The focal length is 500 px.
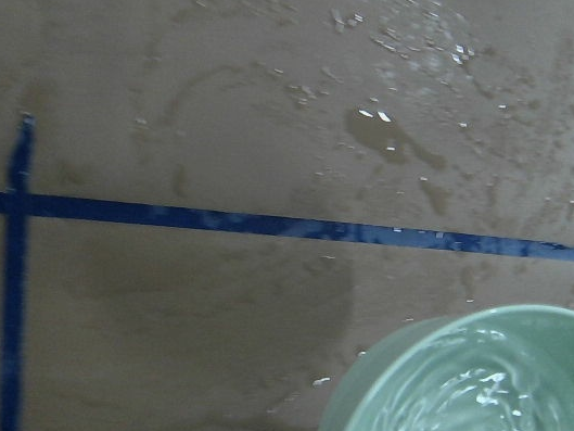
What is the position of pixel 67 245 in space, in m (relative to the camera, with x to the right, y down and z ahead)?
(-0.103, 0.014, 0.236)

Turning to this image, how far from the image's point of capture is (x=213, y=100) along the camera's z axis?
0.838 ft

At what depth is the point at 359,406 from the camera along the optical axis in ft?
0.533

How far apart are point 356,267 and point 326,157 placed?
0.061 m

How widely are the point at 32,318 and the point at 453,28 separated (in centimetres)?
26.9

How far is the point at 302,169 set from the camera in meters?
0.265

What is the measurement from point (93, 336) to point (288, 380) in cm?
9.9

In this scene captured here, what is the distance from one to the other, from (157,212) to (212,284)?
45 millimetres

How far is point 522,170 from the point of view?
0.298 m

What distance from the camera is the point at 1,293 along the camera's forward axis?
22.8 cm

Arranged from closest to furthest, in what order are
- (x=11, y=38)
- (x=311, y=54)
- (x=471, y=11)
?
(x=11, y=38) → (x=311, y=54) → (x=471, y=11)

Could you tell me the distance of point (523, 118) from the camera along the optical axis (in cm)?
30.0

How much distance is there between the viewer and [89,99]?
24.1 centimetres

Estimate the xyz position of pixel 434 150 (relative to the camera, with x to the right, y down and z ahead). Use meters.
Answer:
(0.083, -0.036, 0.285)

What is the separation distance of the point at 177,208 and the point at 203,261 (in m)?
0.029

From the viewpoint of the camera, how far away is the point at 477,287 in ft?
0.944

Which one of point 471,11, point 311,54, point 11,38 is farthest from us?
point 471,11

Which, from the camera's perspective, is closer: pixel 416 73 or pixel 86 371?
pixel 86 371

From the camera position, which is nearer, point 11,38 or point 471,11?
point 11,38

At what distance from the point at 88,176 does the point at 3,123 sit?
44 millimetres

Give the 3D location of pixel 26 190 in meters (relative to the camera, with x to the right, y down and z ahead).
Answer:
(-0.120, -0.012, 0.233)

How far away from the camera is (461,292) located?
11.22 inches

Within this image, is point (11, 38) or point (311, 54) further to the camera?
point (311, 54)
